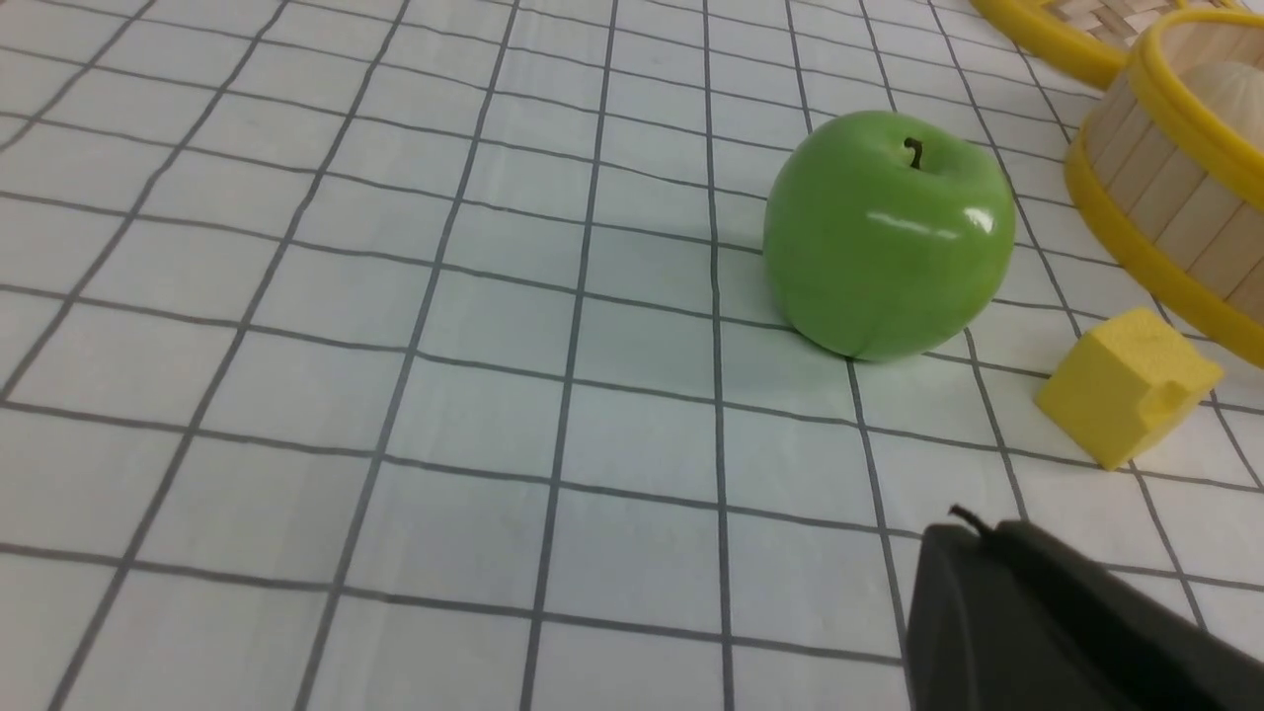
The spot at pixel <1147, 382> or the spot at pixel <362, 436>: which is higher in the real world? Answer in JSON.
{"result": "spot at pixel <1147, 382>"}
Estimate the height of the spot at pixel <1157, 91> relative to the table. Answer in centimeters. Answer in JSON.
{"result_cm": 6.1}
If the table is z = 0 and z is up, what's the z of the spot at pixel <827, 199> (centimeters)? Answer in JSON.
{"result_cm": 5.7}
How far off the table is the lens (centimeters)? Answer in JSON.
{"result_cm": 20.4}
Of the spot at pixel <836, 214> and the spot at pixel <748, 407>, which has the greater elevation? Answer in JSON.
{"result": "spot at pixel <836, 214>"}
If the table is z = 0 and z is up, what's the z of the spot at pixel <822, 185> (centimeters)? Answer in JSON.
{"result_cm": 5.9}
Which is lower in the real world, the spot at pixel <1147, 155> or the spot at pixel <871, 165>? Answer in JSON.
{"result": "spot at pixel <1147, 155>"}
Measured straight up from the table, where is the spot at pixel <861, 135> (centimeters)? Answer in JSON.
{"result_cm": 7.0}
